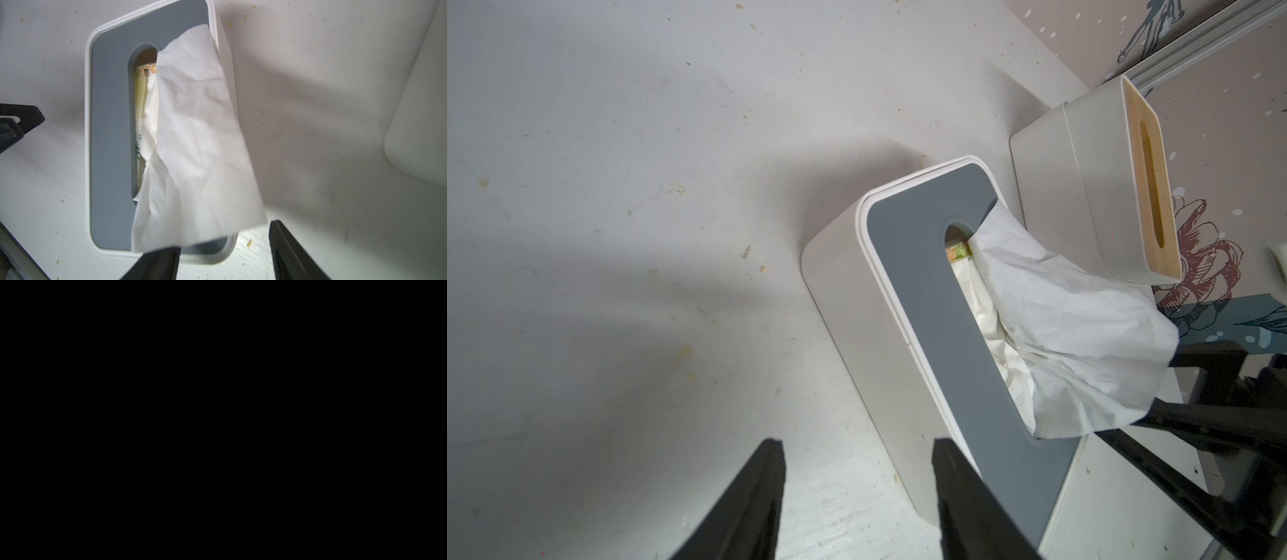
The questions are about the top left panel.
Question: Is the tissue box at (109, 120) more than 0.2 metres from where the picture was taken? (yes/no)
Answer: No

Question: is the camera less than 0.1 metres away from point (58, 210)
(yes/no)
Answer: No

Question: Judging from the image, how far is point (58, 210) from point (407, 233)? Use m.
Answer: ~0.386 metres

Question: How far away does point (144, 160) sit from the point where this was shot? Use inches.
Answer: Point (144, 160) sits about 4.9 inches away.

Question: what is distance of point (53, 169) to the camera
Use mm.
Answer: Point (53, 169) sits about 226 millimetres away.

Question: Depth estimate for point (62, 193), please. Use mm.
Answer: Close to 217 millimetres.

